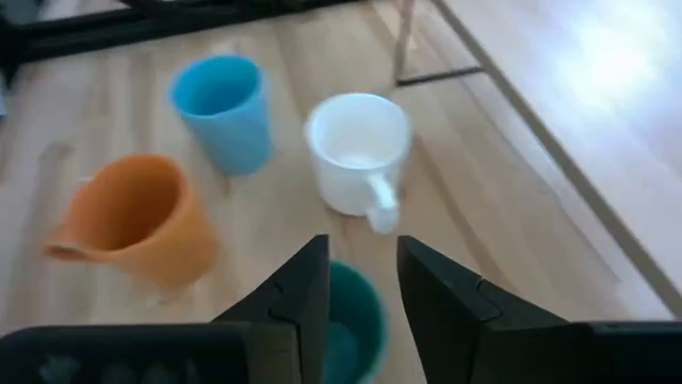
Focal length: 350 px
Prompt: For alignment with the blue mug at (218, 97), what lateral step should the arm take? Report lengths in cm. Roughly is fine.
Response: 14 left

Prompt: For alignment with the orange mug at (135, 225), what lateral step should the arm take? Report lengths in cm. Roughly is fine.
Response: 19 left

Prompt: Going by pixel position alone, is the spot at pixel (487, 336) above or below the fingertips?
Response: below

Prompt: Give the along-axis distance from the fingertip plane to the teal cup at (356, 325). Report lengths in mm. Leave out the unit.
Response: 97

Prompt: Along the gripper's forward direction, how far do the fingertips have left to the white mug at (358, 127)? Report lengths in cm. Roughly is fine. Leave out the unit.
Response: 23

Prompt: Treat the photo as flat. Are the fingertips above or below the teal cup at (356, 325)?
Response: above

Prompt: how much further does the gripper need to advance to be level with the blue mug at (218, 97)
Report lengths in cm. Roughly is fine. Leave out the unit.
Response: 28

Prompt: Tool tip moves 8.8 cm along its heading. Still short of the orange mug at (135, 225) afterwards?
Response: yes

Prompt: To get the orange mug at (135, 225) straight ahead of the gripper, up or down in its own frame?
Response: down

